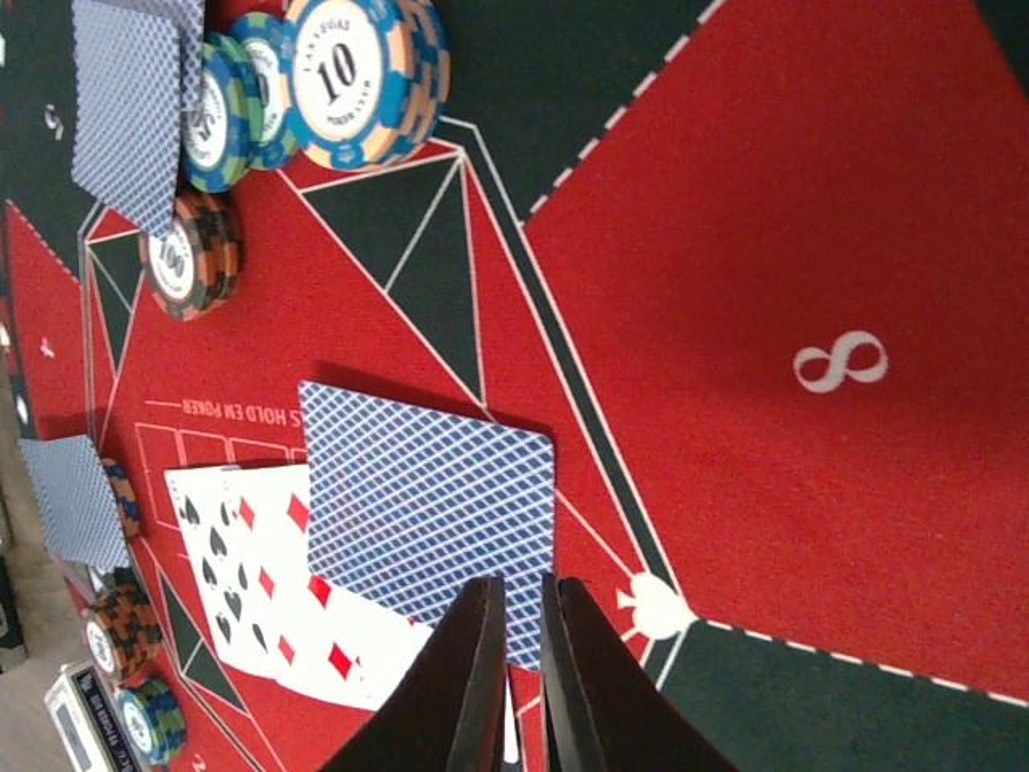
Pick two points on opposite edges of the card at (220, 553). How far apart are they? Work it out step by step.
Physical size ~ 8.6 cm
Endpoints: (196, 469), (255, 675)
Size in pixels = sqrt((255 - 196)**2 + (675 - 469)**2) = 214 px
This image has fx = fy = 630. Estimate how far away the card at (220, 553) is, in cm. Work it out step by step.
Depth = focal length * physical size / size in pixels = 630 * 8.6 / 214 = 25.3 cm
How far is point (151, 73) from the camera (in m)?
0.18
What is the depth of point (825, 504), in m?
0.11
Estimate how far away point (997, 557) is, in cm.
9.6
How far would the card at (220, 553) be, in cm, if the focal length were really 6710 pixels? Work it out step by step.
Depth = focal length * physical size / size in pixels = 6710 * 8.6 / 214 = 269.7 cm
